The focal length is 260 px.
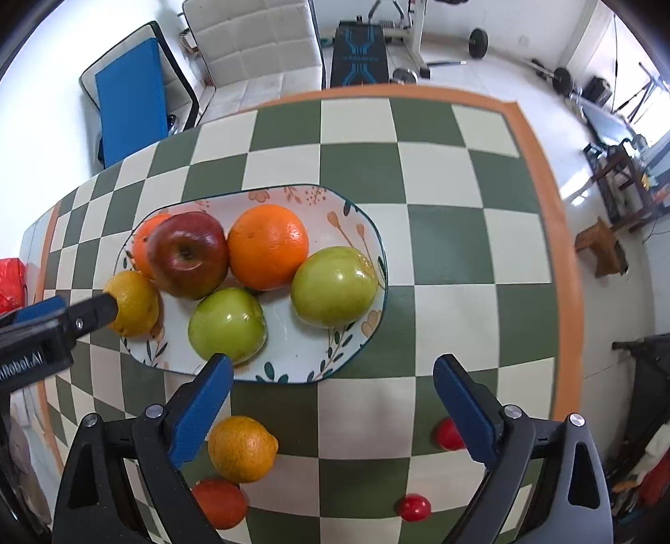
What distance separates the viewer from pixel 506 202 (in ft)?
0.717

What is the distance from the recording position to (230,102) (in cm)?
68.2

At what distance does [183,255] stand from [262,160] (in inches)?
5.93

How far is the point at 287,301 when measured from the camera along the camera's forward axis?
20.6 centimetres

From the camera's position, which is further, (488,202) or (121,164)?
(121,164)

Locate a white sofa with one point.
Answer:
[254, 43]

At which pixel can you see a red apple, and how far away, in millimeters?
[189, 254], 146 millimeters

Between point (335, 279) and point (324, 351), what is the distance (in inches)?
2.50

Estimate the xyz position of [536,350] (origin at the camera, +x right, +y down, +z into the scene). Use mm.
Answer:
(192, 72, 185)

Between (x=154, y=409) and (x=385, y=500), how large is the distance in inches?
8.60

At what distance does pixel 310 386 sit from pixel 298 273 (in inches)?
3.83

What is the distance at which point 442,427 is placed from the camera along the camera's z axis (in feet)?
0.557

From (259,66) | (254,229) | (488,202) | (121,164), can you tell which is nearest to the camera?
(254,229)

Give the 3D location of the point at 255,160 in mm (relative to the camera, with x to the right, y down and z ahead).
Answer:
(-84, -119, 250)

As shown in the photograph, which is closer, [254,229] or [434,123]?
[254,229]

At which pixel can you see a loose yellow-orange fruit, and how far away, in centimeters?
(243, 449), 14.4 centimeters

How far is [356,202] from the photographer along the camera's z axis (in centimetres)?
22.9

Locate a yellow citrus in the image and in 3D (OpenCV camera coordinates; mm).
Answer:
[134,303], at (-168, 24, 170)

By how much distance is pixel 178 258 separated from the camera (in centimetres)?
14.3

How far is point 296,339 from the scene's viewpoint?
198 millimetres

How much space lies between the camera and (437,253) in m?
0.213

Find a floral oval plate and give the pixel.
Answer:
(317, 368)
